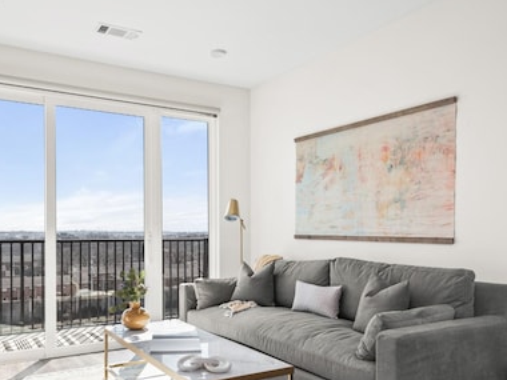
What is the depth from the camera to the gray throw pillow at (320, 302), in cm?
362.1
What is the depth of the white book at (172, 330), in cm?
333.0
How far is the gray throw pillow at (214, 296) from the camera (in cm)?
421.5
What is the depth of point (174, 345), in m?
2.898
